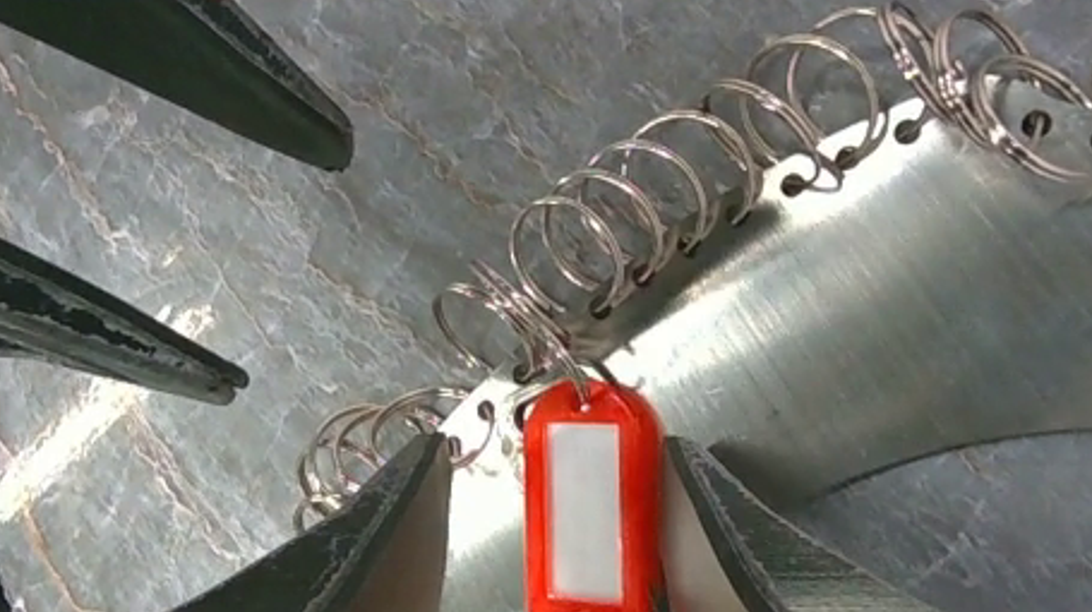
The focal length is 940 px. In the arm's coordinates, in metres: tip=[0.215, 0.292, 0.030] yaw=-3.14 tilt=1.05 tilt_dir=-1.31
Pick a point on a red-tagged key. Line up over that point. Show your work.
Red-tagged key: pixel (589, 454)
Where the gripper would land: (578, 461)
Error right in the picture ≈ 0.002 m
Error up in the picture ≈ 0.001 m
Picture right, in the arm's axes = (cos(yaw), sin(yaw)) = (cos(-3.14), sin(-3.14)) = (-1.000, -0.002)
Picture up, in the arm's axes = (-sin(yaw), cos(yaw)) = (0.002, -1.000)
Move = error right * picture right + error up * picture up = 0.002 * (-1.000, -0.002) + 0.001 * (0.002, -1.000) = (-0.002, -0.001) m
Goal = tip + move = (0.215, 0.292) + (-0.002, -0.001) = (0.213, 0.291) m
Length of the move = sqrt((-0.002)^2 + (-0.001)^2) = 0.002 m
Lined up before the move (within 0.02 m)? 0.002 < 0.02, so yes
